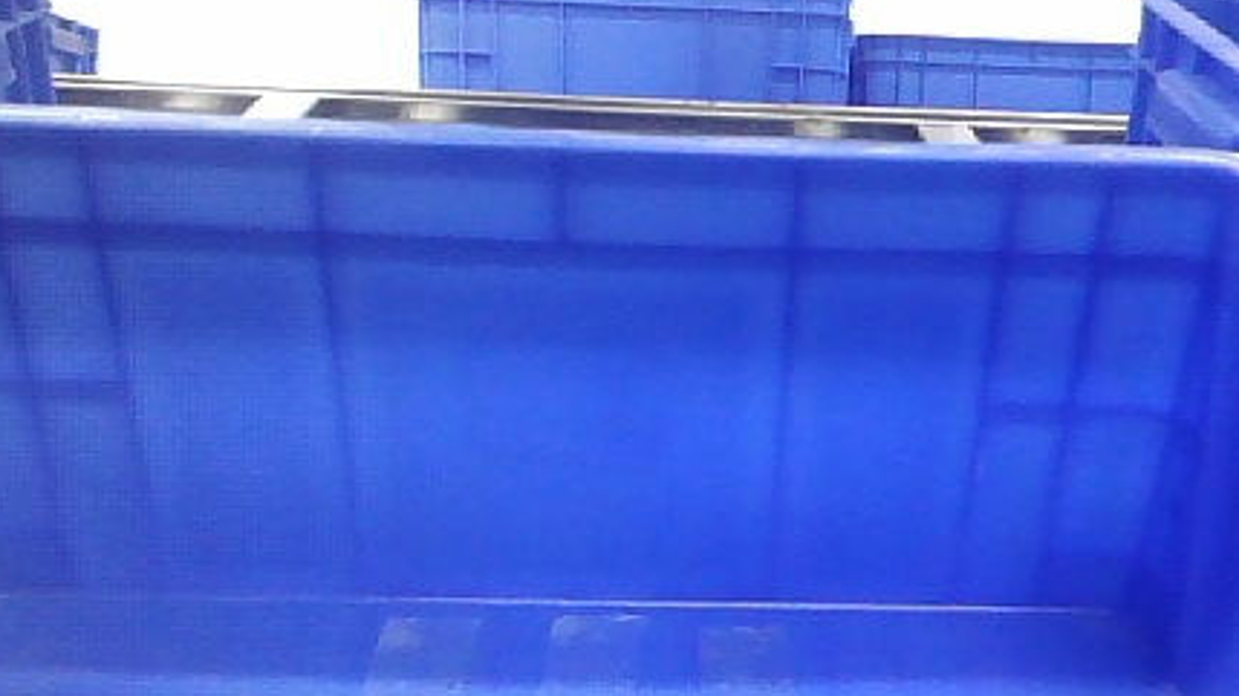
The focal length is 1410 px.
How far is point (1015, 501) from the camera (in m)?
0.454
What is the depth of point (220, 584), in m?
0.460
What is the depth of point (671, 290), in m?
0.414
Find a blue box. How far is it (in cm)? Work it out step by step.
Location: (527, 30)
Edge pixels: (420, 24), (850, 44)
Apparent span = √((850 − 420)² + (44 − 24)²) = 430 px
True span ≈ 34.9 cm
Distance from the camera = focal length × true span ÷ apparent span = 1410 × 34.9 ÷ 430 = 114.4 cm
